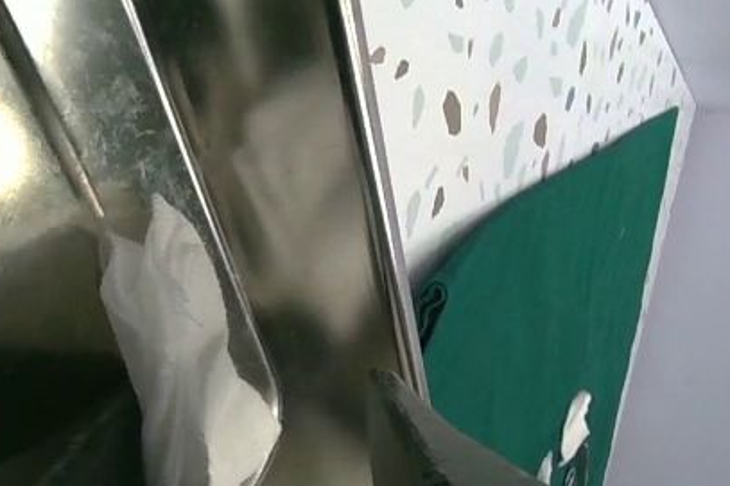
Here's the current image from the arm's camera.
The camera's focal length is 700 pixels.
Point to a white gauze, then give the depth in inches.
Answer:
(174, 382), 5.1in
